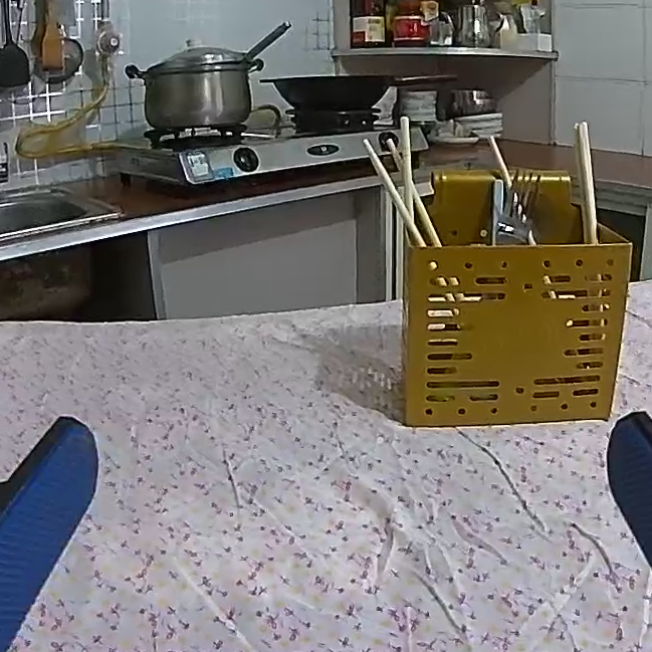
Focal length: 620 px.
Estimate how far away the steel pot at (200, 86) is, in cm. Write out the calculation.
Actual span: about 18.1 cm
Edge pixels: (207, 47), (229, 127)
Span in pixels = sqrt((229 - 207)^2 + (127 - 47)^2) = 83 px
Distance from the camera = focal length * actual span / span in pixels = 620 * 18.1 / 83 = 135.2 cm
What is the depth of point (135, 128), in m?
1.584
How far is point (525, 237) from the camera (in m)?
0.433
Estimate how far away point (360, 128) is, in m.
1.582
